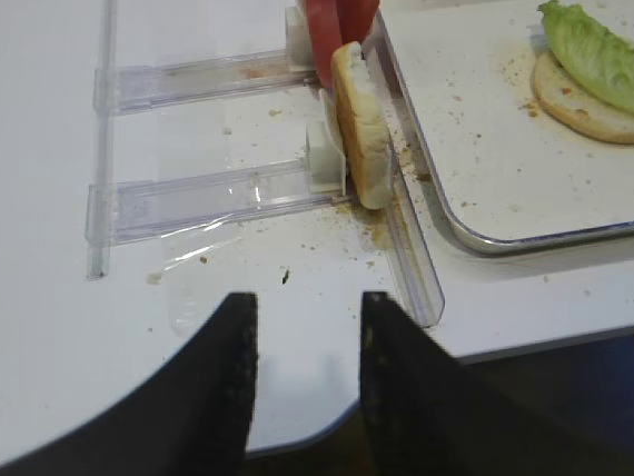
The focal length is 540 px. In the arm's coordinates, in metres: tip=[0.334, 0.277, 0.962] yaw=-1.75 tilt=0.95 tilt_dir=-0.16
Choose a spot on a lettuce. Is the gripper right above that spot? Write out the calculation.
Lettuce: at (598, 58)
Where the gripper would land: (315, 454)
Gap right in the picture ≈ 0.180 m
Gap up in the picture ≈ 0.214 m
Picture right, in the arm's axes = (cos(yaw), sin(yaw)) = (cos(-1.75), sin(-1.75)) = (-0.178, -0.984)
Picture up, in the arm's axes = (-sin(yaw), cos(yaw)) = (0.984, -0.178)
Move = gap right × picture right + gap up × picture up = 0.180 × (-0.178, -0.984) + 0.214 × (0.984, -0.178) = (0.179, -0.215) m
Goal = tip + move = (0.334, 0.277) + (0.179, -0.215) = (0.513, 0.062) m
Distance to move = √(0.179² + (-0.215)²) = 0.280 m
Lined up (within 0.02 m)? 0.280 ≥ 0.02, so no
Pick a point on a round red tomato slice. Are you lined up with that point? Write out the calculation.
Round red tomato slice: at (322, 8)
Where the gripper would land: (315, 454)
Gap right in the picture ≈ 0.010 m
Gap up in the picture ≈ 0.227 m
Picture right, in the arm's axes = (cos(yaw), sin(yaw)) = (cos(-1.75), sin(-1.75)) = (-0.178, -0.984)
Picture up, in the arm's axes = (-sin(yaw), cos(yaw)) = (0.984, -0.178)
Move = gap right × picture right + gap up × picture up = 0.010 × (-0.178, -0.984) + 0.227 × (0.984, -0.178) = (0.222, -0.050) m
Goal = tip + move = (0.334, 0.277) + (0.222, -0.050) = (0.556, 0.227) m
Distance to move = √(0.222² + (-0.050)²) = 0.228 m
Lined up (within 0.02 m)? 0.228 ≥ 0.02, so no
